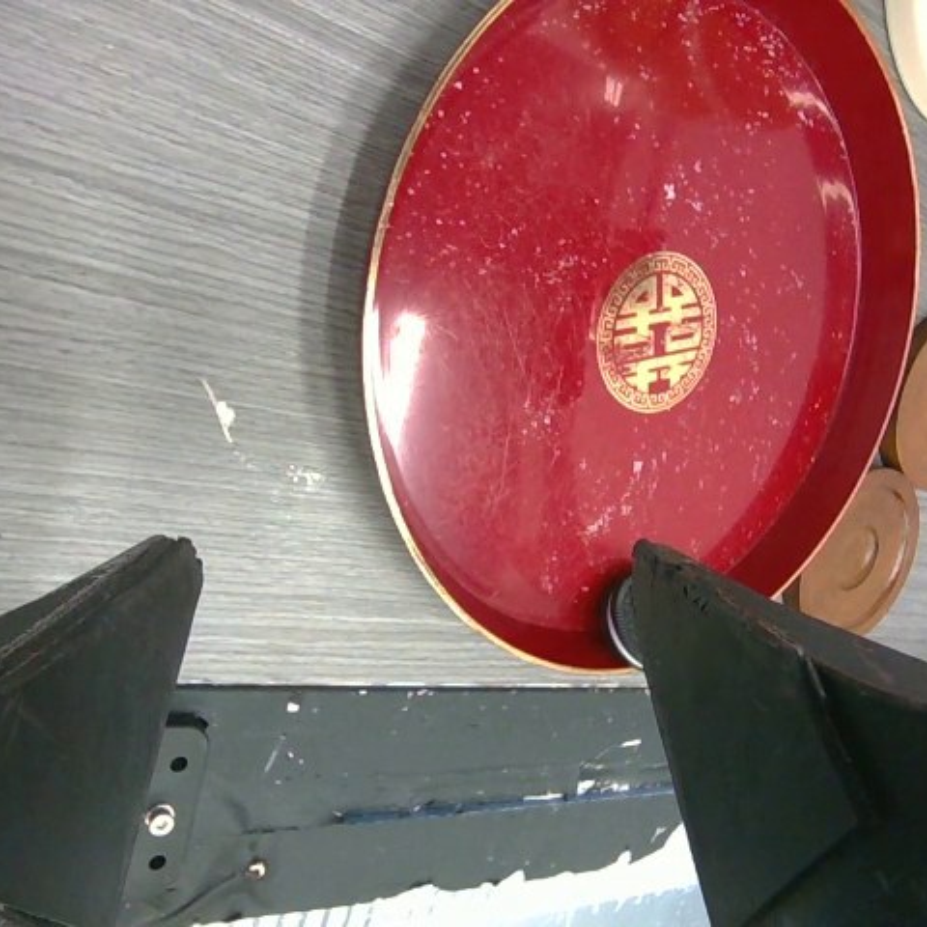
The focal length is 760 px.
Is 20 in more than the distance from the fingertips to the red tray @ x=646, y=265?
yes
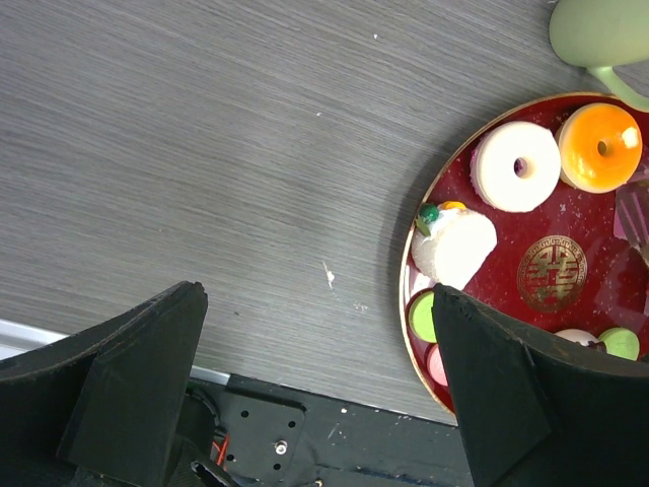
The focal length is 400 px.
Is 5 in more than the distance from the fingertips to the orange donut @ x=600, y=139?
no
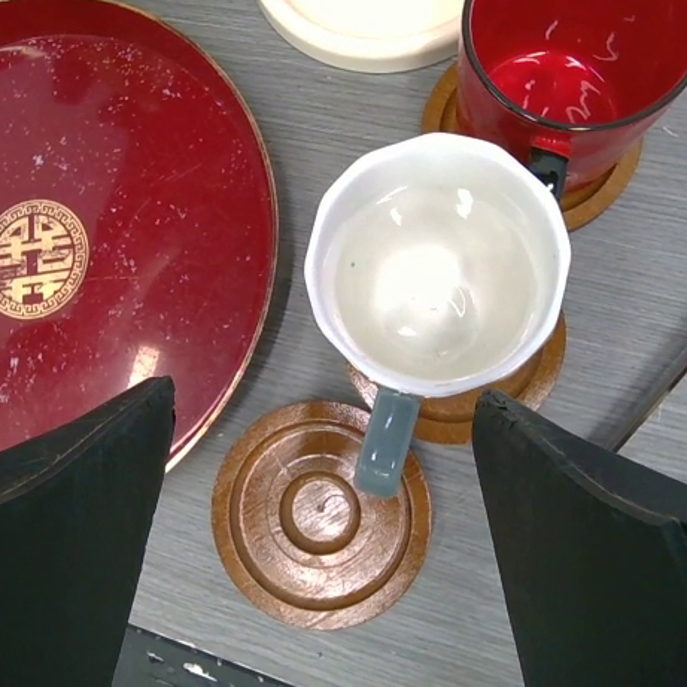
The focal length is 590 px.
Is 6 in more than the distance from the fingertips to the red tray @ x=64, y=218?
no
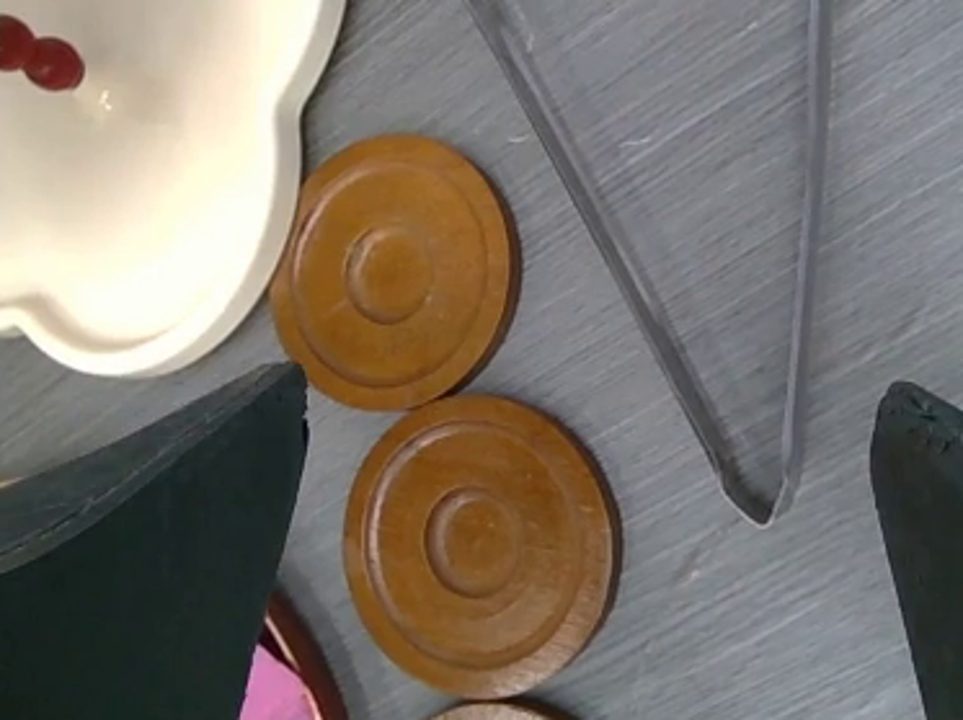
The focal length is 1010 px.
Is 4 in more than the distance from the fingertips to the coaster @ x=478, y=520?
no
